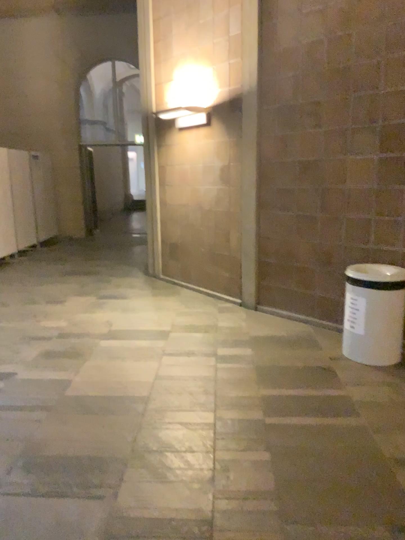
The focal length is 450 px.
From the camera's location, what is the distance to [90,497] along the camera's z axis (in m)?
2.10

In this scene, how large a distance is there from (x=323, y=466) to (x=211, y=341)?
180 cm

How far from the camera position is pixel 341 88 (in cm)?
384

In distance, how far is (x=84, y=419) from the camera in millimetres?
2770

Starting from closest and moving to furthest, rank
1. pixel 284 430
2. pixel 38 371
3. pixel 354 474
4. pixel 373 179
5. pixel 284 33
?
pixel 354 474 < pixel 284 430 < pixel 38 371 < pixel 373 179 < pixel 284 33

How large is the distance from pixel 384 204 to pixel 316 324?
1.31 metres

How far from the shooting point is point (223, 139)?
493 cm

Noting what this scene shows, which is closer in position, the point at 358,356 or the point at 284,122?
the point at 358,356

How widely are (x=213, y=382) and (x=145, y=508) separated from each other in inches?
50.3

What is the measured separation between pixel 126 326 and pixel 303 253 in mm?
1861

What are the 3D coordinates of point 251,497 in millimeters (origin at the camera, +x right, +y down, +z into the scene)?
(230, 1087, 2102)

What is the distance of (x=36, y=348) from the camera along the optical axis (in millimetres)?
3900

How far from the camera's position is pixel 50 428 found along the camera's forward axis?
268cm

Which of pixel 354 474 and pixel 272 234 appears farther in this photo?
pixel 272 234

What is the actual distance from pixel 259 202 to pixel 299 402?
90.4 inches

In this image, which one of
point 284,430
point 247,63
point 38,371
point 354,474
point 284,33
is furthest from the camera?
point 247,63

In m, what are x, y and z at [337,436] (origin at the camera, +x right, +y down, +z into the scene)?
(0.77, 0.98, 2.57)

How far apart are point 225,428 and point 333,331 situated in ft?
6.35

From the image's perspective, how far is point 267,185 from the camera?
454cm

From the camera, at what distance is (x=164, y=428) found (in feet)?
8.75

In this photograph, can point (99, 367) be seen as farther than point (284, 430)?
Yes

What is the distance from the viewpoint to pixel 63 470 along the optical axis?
2.29 meters

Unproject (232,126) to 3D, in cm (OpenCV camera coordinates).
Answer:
(32, -147, 482)
